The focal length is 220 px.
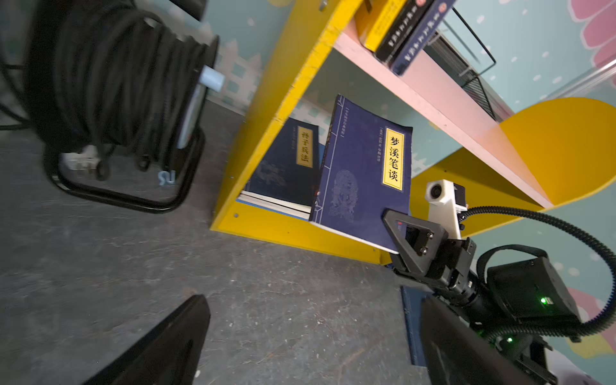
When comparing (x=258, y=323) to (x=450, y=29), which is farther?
(x=450, y=29)

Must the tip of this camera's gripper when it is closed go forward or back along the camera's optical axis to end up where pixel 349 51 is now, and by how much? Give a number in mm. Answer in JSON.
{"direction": "forward", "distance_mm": 72}

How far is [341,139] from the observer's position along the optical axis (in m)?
0.27

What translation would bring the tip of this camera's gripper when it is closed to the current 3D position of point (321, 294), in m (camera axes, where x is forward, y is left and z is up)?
(0.409, -0.024, -0.186)

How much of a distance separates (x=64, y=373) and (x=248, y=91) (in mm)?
602

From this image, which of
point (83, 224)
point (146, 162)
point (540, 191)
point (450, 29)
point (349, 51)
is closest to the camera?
point (349, 51)

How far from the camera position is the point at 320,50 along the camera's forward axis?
165mm

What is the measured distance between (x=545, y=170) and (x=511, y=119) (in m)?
0.13

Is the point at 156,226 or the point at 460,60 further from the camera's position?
the point at 460,60

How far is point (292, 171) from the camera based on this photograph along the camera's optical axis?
0.36m

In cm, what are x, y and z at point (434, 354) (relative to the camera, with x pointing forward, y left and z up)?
(8.3, -4.8, -6.0)

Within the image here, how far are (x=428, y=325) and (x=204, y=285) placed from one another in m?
0.40

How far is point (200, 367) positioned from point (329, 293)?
28.3 cm

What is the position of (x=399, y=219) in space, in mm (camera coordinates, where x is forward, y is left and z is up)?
(260, -107, -37)

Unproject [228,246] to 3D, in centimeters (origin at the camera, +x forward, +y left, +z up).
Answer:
(43.9, 16.8, -11.4)

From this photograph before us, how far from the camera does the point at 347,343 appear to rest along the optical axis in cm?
48.3

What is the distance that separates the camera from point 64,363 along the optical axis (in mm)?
266

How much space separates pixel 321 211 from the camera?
23.6 centimetres

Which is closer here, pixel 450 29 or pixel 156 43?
pixel 156 43

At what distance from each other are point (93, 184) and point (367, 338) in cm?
62.7

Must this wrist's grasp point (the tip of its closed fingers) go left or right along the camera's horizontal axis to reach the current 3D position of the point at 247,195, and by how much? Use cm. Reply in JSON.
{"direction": "left", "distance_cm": 9.7}

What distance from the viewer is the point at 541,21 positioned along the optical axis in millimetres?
515

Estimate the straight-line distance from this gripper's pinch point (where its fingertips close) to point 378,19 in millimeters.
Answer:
180

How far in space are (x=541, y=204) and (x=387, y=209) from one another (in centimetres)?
33.3

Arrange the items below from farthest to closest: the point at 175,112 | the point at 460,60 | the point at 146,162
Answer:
1. the point at 460,60
2. the point at 146,162
3. the point at 175,112

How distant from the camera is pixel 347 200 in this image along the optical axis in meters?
0.25

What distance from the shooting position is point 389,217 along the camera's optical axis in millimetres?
257
